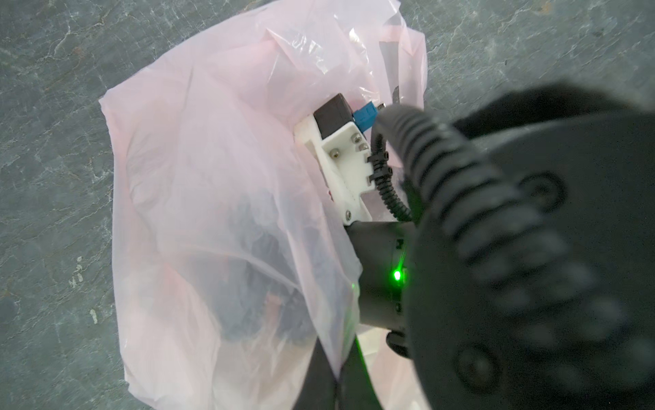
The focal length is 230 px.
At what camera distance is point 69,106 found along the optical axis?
0.967 ft

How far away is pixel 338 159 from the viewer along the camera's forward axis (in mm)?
150

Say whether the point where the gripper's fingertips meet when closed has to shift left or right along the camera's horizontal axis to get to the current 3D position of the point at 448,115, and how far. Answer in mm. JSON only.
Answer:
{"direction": "right", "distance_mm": 140}

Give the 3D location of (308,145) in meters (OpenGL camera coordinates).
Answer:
(-0.014, 0.035, -0.155)

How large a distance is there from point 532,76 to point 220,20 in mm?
384

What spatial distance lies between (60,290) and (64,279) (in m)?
0.014

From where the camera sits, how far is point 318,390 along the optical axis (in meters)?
0.065

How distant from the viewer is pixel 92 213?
285 millimetres

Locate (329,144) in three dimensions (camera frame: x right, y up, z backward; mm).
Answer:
(0, 34, -146)

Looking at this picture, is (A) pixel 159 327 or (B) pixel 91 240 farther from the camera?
(B) pixel 91 240

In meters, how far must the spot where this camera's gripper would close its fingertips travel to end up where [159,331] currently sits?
0.231

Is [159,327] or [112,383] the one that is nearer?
[159,327]

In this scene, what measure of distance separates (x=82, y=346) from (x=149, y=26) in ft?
1.249

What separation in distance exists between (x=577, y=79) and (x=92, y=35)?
1.978 ft

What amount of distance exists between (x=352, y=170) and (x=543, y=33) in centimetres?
31.5

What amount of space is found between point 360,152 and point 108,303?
1.140ft

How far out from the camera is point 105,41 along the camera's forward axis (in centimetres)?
29.7

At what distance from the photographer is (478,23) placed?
10.82 inches

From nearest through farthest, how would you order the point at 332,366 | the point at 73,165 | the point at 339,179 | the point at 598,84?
1. the point at 332,366
2. the point at 339,179
3. the point at 598,84
4. the point at 73,165

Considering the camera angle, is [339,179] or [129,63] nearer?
[339,179]

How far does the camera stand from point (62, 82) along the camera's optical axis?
11.71 inches

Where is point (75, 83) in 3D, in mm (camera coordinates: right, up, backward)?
(-329, 143, -296)

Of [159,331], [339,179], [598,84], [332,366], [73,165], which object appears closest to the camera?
[332,366]

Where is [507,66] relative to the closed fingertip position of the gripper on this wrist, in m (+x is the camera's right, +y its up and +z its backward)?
(0.211, 0.200, -0.176)

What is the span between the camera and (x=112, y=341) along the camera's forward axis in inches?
10.83

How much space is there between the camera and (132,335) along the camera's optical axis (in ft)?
0.788

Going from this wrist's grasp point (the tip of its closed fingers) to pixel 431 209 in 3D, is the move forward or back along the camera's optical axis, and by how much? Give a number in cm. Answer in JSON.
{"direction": "back", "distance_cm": 5.6}
